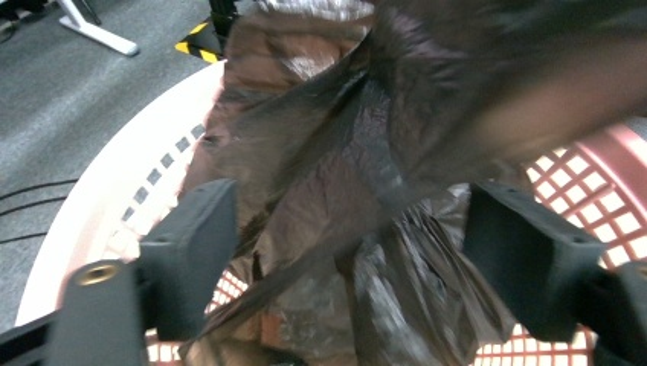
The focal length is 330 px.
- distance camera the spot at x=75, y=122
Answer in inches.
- About 54.1 in
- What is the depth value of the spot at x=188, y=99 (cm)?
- About 18.1 cm
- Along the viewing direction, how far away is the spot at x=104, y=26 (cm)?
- About 173.0 cm
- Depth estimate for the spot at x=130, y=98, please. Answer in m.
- About 1.447 m
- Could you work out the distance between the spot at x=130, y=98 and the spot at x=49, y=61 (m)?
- About 0.531 m
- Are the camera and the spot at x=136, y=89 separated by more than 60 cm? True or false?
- True
